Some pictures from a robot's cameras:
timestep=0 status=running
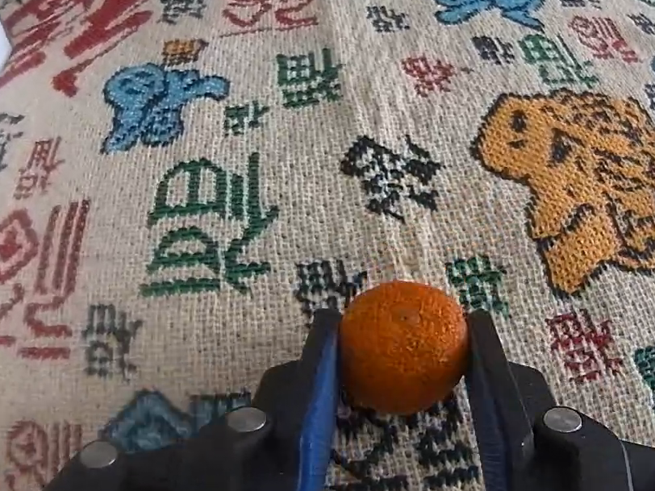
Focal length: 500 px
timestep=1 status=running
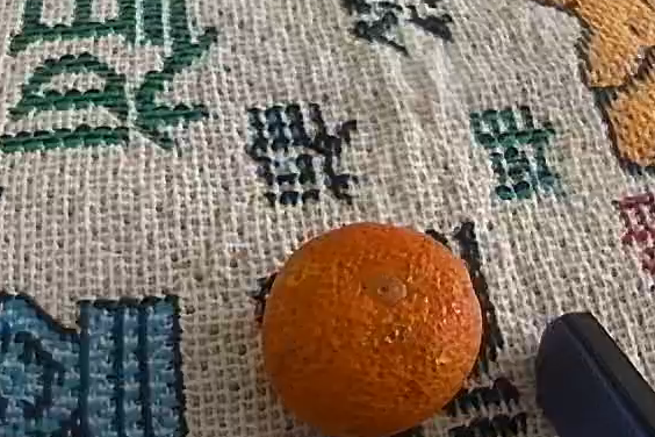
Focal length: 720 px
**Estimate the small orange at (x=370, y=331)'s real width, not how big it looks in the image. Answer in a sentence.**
Measured across, the small orange at (x=370, y=331) comes to 3.2 cm.

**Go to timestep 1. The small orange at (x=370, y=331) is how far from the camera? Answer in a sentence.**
The depth of the small orange at (x=370, y=331) is 9.1 cm.

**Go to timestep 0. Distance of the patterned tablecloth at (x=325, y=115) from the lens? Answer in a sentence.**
The camera depth at the patterned tablecloth at (x=325, y=115) is 18.6 cm.

